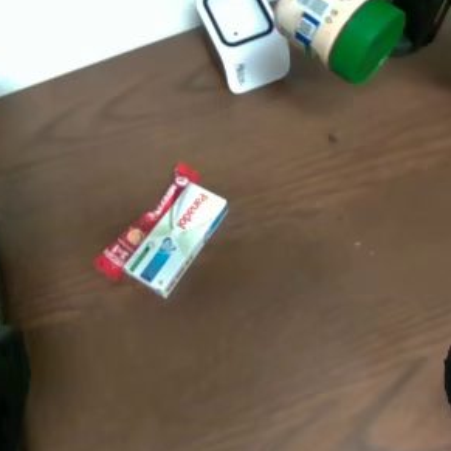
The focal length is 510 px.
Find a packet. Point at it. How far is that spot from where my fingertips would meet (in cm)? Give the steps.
Where the fingertips would meet: at (228, 355), depth ≈ 9.5 cm
Packet: at (110, 261), depth ≈ 54.1 cm
Forward = object depth − fingertip depth = 54.1 − 9.5 = 44.6 cm
Right of the fingertips ≈ -13.1 cm
Down from the fingertips ≈ 5.6 cm
Distance = √(forward² + right² + down²) = √(44.6² + (-13.1)² + 5.6²) = 46.8 cm
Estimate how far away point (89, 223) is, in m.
0.580
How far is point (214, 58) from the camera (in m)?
0.707
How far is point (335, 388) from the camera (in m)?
0.462
